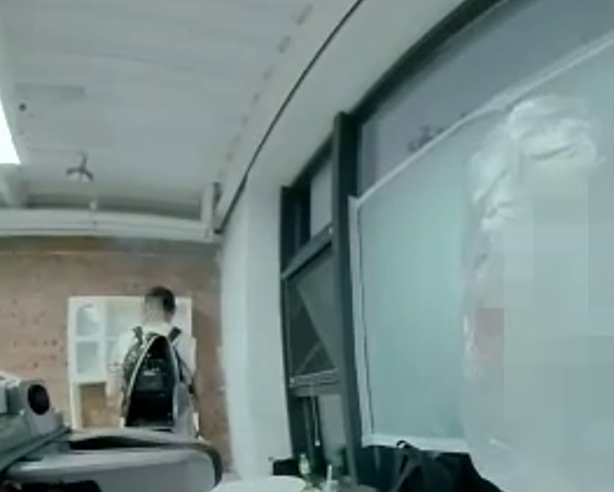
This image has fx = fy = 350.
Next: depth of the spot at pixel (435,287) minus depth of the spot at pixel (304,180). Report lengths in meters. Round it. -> -1.6 metres.
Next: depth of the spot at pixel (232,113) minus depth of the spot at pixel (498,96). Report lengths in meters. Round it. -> 1.6 metres.
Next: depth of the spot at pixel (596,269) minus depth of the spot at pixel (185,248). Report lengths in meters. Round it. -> -3.5 metres.
